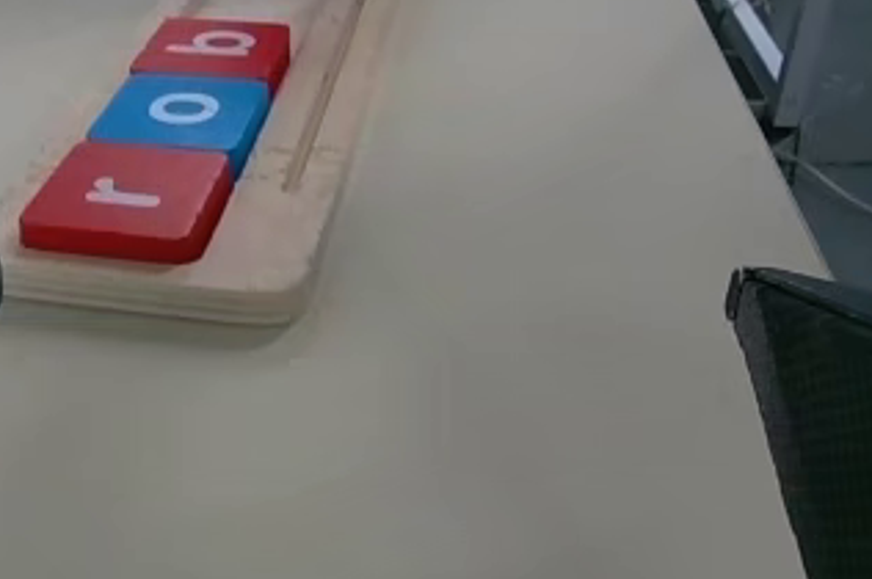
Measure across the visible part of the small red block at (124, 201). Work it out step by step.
Actual size ≈ 3.3 cm
Edges: (36, 193), (220, 211)
Size in the image = √((220 − 36)² + (211 − 193)²) = 185 px
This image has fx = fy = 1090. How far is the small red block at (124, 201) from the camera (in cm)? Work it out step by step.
Depth = focal length × actual size / size in the image = 1090 × 3.3 / 185 = 19.4 cm
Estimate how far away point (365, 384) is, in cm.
16.7
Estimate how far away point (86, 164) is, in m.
0.200
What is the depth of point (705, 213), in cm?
20.5
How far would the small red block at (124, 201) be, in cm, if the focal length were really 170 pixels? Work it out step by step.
Depth = focal length × actual size / size in the image = 170 × 3.3 / 185 = 3.0 cm
